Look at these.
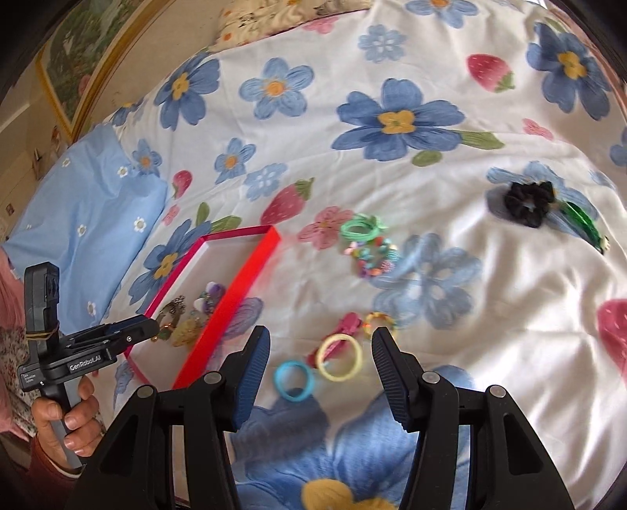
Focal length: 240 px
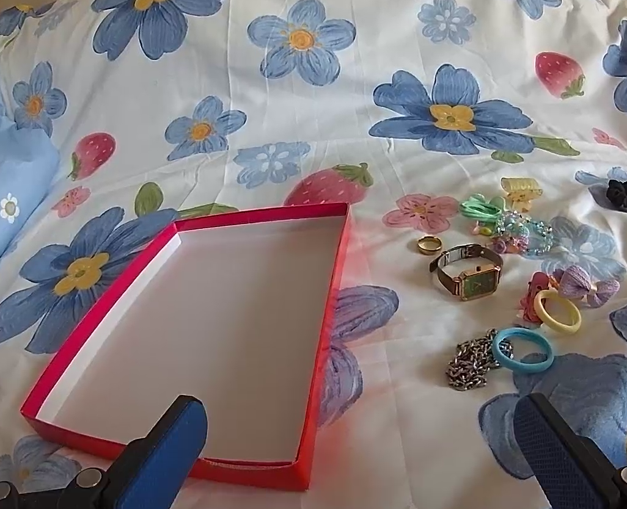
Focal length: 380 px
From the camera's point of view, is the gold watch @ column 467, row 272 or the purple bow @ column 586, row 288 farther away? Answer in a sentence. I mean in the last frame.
That's the gold watch.

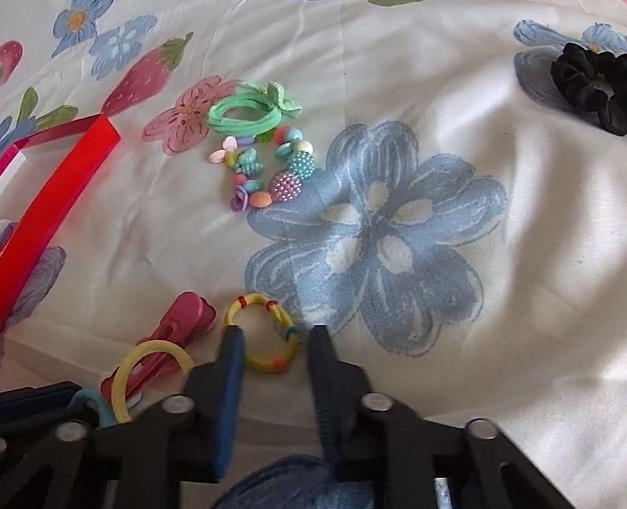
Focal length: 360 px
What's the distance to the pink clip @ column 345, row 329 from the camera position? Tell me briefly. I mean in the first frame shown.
Approximately 7.9 inches.

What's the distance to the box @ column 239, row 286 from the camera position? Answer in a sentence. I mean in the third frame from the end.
It's 11.6 inches away.

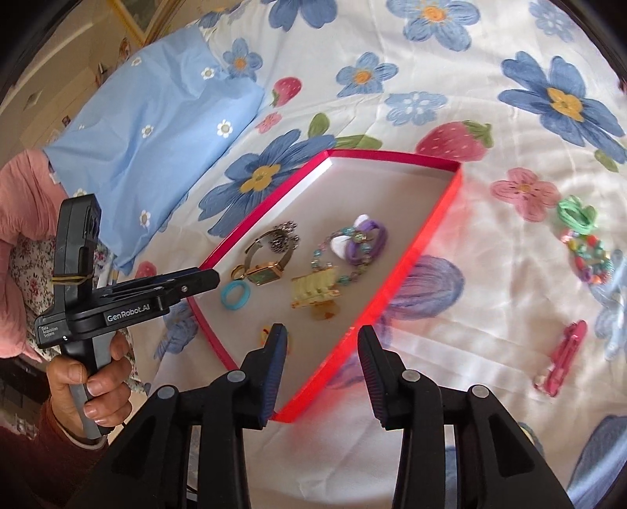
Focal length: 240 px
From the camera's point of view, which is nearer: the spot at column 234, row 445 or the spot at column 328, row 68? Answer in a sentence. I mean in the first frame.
That would be the spot at column 234, row 445.

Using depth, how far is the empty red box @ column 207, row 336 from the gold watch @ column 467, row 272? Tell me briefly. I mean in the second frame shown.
Around 8.0 inches.

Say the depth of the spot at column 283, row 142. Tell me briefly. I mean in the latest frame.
About 17.8 inches.

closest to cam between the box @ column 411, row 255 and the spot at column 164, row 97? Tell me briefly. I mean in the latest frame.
Closer: the box @ column 411, row 255

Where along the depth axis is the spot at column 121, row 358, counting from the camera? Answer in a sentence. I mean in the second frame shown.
It's about 10.8 inches away.

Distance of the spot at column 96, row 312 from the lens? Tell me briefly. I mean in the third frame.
Approximately 6.1 inches.

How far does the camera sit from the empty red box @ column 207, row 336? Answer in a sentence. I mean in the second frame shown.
I'd say 11.1 inches.

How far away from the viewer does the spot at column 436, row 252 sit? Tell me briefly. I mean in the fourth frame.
Estimated at 7.4 inches.

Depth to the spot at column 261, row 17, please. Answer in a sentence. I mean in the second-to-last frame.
I'd say 10.5 inches.

